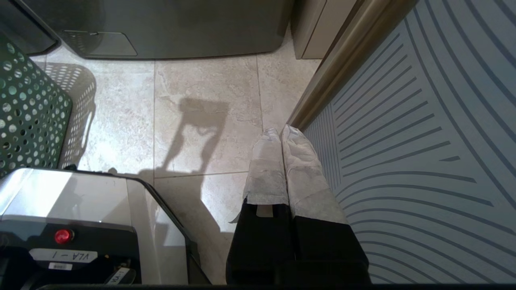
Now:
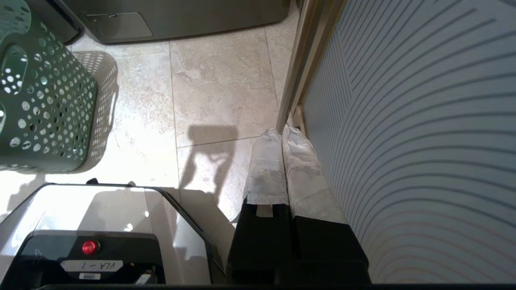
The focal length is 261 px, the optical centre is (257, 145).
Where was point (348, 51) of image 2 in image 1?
[342, 135]
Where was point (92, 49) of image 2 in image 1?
[69, 62]
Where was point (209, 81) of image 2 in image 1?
[193, 108]
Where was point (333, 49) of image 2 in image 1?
[326, 120]
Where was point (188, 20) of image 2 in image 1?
[176, 44]
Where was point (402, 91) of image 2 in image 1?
[397, 219]
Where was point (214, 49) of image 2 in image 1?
[202, 74]
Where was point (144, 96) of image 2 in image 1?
[123, 119]
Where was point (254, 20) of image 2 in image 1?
[247, 49]
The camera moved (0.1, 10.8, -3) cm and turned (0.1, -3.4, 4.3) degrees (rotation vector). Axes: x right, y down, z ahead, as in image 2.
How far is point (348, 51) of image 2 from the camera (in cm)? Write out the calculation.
Same point in image 1: (342, 135)
Lens distortion: small
Corrected for the turn = (342, 135) rotated by (-0.1, 3.4, -4.3) degrees = (358, 128)
Disparity in y = 128 - 51 = 77 px
Pixels from centre = 128 - 145 = -17 px
Depth = (focal length · move down - pixels from centre · move ahead) / disparity = (261 · 10.8 - (-17) · (-3)) / 77 = (2818.8 - 51) / 77 = 2767.8 / 77 = 35.9 cm
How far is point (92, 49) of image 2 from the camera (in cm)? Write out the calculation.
Same point in image 1: (69, 62)
Lens distortion: small
Corrected for the turn = (69, 62) rotated by (-0.1, 3.4, -4.3) degrees = (86, 79)
Disparity in y = 79 - 49 = 30 px
Pixels from centre = 79 - 145 = -66 px
Depth = (focal length · move down - pixels from centre · move ahead) / disparity = (261 · 10.8 - (-66) · (-3)) / 30 = (2818.8 - 198) / 30 = 2620.8 / 30 = 87.4 cm
